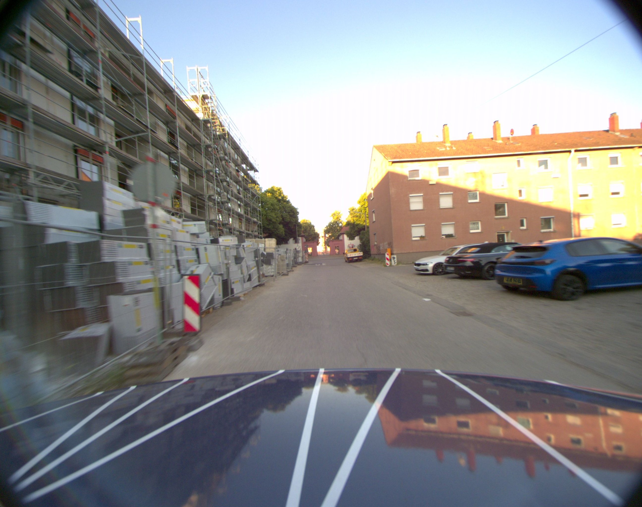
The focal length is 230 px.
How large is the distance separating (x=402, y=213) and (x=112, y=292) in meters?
20.3

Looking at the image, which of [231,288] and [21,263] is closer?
[21,263]

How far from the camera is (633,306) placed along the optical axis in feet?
16.2

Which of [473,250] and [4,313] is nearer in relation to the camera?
[4,313]

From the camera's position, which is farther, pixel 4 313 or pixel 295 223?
pixel 295 223

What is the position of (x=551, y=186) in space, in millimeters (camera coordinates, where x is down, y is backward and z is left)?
(-6311, -20541, -20873)

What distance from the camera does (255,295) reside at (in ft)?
31.0

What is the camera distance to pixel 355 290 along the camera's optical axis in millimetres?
9813

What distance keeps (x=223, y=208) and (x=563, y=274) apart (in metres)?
24.0

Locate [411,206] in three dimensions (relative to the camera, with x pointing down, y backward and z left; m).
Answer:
(-4.55, -20.57, -8.16)

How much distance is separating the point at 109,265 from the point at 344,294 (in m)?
6.87

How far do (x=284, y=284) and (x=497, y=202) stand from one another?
2070 centimetres

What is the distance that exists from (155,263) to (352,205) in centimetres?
5188

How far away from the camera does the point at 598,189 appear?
20522mm

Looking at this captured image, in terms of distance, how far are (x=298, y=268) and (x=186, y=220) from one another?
11.7 metres

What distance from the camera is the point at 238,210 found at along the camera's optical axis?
92.2 ft

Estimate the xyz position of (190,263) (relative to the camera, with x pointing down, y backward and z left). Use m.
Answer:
(0.22, -6.91, 4.03)

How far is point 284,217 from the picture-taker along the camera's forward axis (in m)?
50.0

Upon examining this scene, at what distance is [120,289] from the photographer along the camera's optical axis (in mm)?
4230

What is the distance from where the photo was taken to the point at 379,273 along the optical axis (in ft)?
52.3

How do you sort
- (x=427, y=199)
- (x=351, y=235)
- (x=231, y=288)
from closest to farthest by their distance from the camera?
(x=231, y=288) < (x=427, y=199) < (x=351, y=235)

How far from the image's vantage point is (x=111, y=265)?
4.23 metres

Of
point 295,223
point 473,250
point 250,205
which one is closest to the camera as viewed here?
point 473,250
